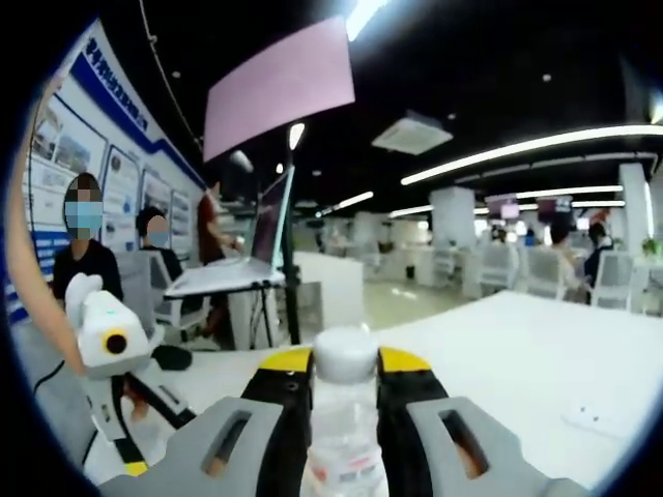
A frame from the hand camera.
**Let me check the distance from the surface at <305, 120> to the surface at <161, 275>. Measure in meters.**
~1.3 m

**What's the depth of the surface at <486, 179> in this frame (meters)?**
~4.3 m

**Looking at this photo, would you say the surface at <399, 130> is nearer to the camera than the surface at <161, 275>? Reply YES or NO.**
NO

**From where this photo was taken, how far away is the surface at <356, 227> (meters)?**
~5.2 m

**what is distance of the surface at <196, 170> to the camera
Measure in meters.**
~3.7 m

**Quick check: how far is the surface at <486, 179> from the surface at <399, 130> (meters)?**
~3.2 m

